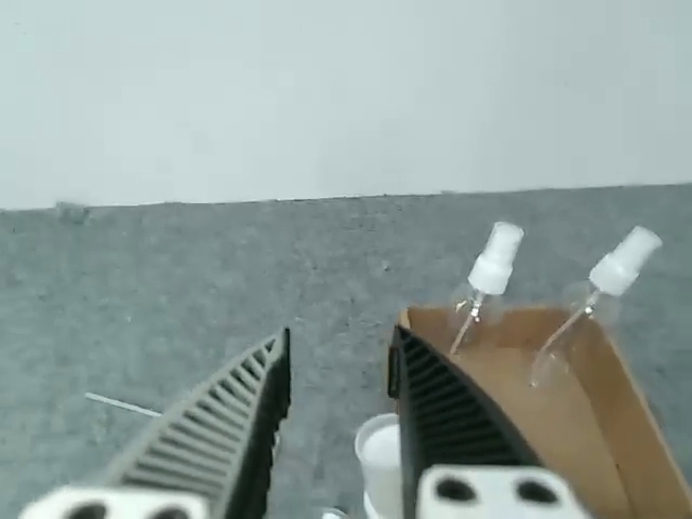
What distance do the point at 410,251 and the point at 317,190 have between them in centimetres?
14.0

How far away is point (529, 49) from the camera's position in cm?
42.8

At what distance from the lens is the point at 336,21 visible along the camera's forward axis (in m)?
0.399

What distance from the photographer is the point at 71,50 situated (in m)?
0.396

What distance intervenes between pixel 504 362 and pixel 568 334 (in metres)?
0.049

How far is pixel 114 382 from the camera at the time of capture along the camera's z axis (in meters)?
0.349

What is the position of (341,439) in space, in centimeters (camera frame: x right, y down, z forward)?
(-0.3, 11.6, 32.4)

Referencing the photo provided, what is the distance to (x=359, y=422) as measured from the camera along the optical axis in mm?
332

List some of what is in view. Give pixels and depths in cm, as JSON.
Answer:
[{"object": "box", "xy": [606, 401], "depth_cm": 33.3}]

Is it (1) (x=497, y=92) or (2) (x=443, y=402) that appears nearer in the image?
(2) (x=443, y=402)

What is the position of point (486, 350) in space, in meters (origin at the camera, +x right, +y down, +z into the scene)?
(0.106, 0.066, 0.369)

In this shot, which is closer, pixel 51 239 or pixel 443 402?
pixel 443 402

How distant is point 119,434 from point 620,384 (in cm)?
33.3

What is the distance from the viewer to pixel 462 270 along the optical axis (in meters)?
0.419

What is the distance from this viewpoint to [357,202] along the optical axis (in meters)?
0.471

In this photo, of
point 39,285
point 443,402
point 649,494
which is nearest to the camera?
point 443,402

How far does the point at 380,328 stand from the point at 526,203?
0.691 feet

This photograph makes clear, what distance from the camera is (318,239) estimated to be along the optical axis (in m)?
0.437
